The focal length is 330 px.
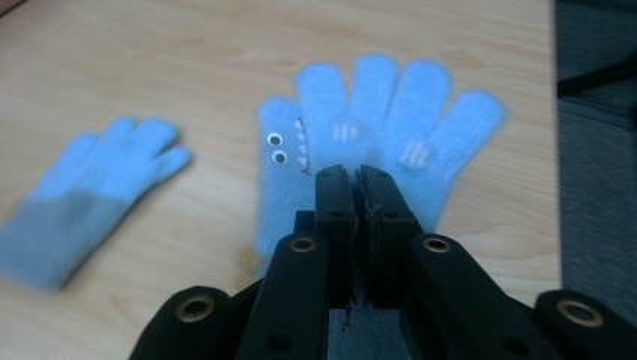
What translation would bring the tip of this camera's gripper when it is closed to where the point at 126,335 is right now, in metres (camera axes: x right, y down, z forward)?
(-0.113, 0.079, 0.065)

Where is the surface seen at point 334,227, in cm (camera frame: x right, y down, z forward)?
(0.4, 1.1, 7.8)

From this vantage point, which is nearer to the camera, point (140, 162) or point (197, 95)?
point (140, 162)

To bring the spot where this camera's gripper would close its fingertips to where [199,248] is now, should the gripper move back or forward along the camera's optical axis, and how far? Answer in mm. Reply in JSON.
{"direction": "forward", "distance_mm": 91}

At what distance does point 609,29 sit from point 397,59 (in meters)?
1.621

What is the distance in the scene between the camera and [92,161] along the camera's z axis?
223 millimetres

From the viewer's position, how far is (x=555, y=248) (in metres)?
0.209

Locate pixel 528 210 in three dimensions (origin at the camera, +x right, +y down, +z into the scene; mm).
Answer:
(144, 21, 223)

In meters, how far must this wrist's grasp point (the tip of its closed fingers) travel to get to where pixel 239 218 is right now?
0.120

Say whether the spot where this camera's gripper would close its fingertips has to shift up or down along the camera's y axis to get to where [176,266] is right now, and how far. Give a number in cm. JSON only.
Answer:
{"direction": "down", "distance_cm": 4.6}

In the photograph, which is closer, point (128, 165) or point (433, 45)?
point (128, 165)

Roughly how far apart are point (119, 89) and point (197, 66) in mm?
66

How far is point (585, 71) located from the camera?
120.0cm

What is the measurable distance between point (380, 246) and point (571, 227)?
3.530 feet

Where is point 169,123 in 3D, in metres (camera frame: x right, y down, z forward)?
(-0.115, -0.043, 0.251)

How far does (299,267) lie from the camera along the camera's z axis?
2.55 inches

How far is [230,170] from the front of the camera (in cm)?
23.3

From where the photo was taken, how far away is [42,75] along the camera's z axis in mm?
277

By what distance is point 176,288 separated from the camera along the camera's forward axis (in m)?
0.190

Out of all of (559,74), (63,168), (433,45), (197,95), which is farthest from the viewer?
(559,74)

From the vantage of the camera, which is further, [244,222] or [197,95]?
[197,95]

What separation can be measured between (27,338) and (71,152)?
0.120 meters

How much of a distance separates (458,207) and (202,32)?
0.279 meters

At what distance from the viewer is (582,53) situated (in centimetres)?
125.5

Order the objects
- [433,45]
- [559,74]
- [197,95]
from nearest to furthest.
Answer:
[197,95] < [433,45] < [559,74]

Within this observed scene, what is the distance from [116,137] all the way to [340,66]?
0.190 meters

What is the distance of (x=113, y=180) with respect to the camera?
0.701 ft
